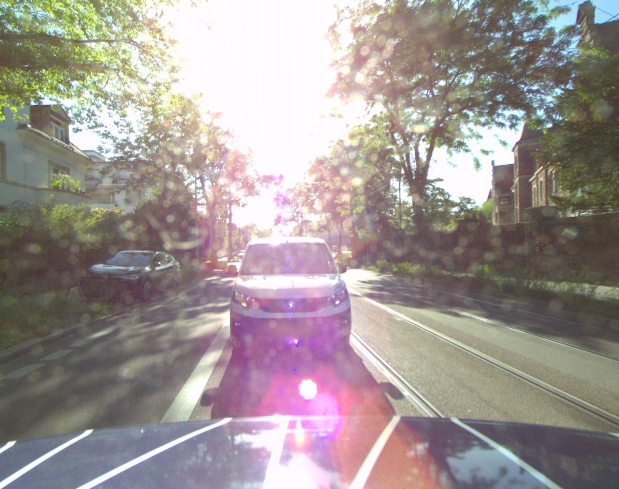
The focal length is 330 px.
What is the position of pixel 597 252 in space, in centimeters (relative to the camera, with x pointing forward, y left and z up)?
(1122, -911, -27)

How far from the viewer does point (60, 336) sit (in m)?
6.12

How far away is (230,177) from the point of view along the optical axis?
3637cm

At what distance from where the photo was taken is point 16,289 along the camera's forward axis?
981cm

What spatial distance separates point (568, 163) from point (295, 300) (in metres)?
16.5

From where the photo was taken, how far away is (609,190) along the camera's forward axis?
18952 mm

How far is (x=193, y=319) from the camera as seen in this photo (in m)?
8.00

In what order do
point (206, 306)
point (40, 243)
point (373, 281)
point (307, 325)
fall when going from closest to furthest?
1. point (307, 325)
2. point (206, 306)
3. point (40, 243)
4. point (373, 281)

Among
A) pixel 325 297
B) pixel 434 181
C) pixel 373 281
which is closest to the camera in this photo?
pixel 325 297

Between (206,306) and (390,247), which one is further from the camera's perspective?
(390,247)

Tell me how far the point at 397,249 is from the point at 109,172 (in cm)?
2122

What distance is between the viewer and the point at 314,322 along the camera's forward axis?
425 centimetres

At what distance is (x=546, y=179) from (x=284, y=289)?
51.4 m

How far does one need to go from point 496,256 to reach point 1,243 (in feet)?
63.8

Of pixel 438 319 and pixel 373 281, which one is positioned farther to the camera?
pixel 373 281

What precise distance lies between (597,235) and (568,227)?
1085mm

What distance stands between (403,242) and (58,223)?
2277 cm

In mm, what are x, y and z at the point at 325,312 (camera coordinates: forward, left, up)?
(4603, -194, -959)

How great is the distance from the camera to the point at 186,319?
796 centimetres

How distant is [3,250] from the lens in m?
9.40

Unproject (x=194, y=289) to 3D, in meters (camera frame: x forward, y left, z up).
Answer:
(13.89, 5.07, -1.98)

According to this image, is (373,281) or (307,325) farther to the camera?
(373,281)

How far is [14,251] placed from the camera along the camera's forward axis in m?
9.79
